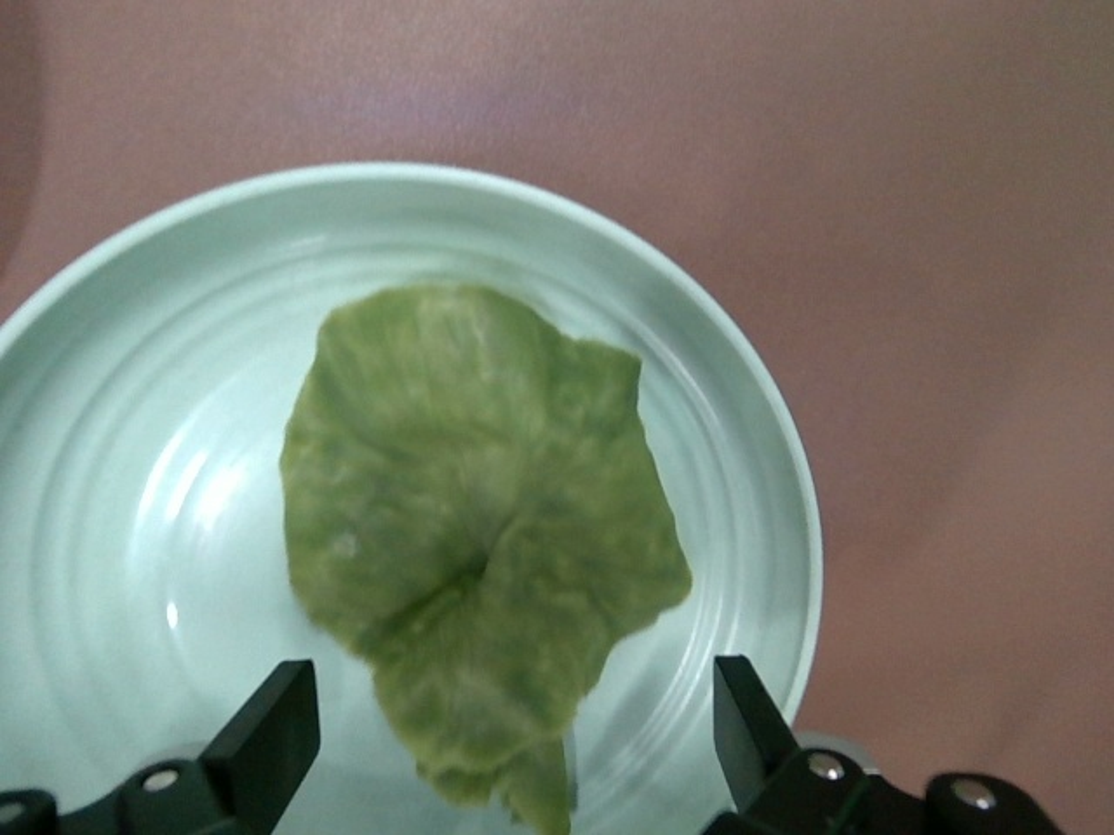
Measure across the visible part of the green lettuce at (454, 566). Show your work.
Physical span ≈ 10.1 cm
Opposite edges: (385, 716), (563, 334)
Span in pixels = √((563 − 385)² + (716 − 334)²) = 421 px
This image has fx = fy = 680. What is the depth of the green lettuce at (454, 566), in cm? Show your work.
Distance = focal length × physical span / span in pixels = 680 × 10.1 / 421 = 16.3 cm
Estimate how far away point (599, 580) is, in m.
0.162
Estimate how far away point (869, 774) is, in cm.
10.3
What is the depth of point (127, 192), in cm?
14.9
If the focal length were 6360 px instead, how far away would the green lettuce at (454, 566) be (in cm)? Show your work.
Distance = focal length × physical span / span in pixels = 6360 × 10.1 / 421 = 152.6 cm
